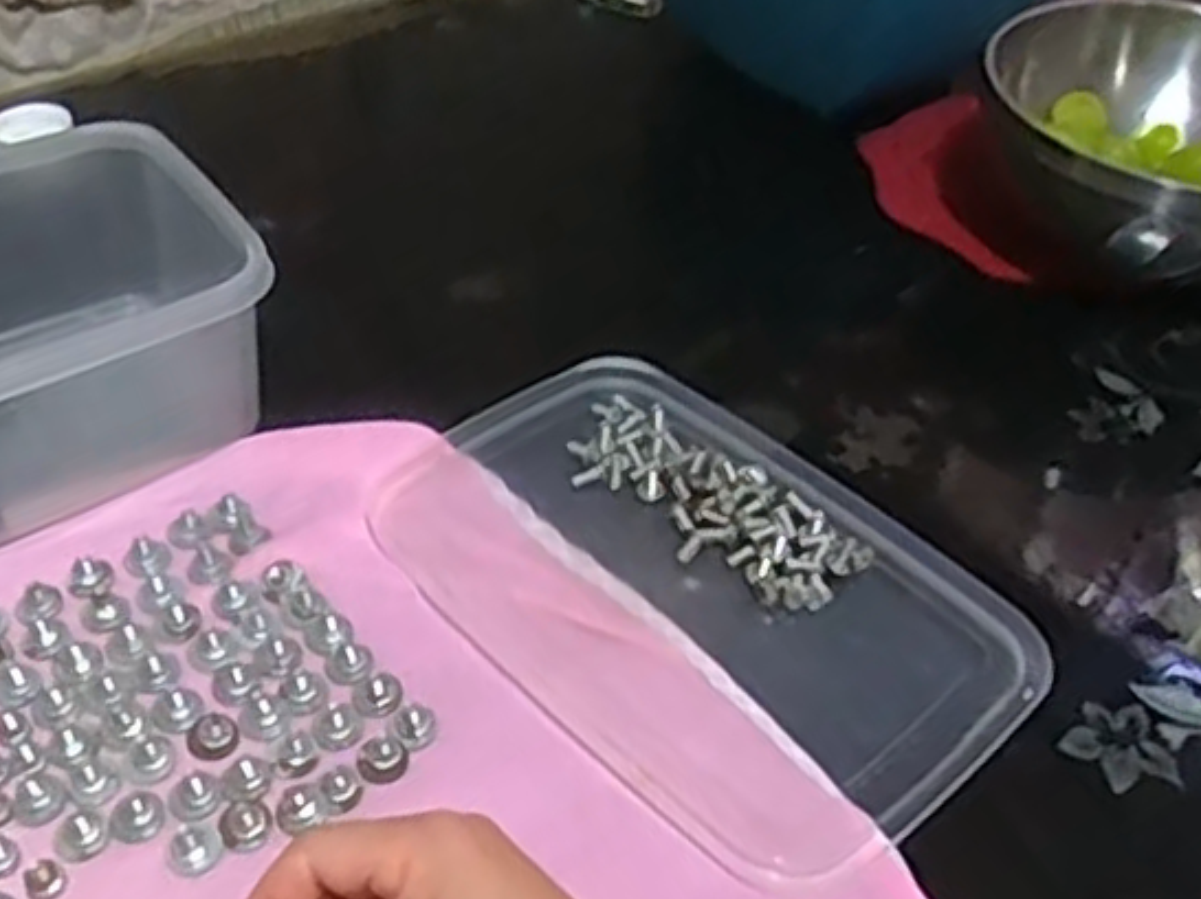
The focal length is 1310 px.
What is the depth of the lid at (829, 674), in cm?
52.8
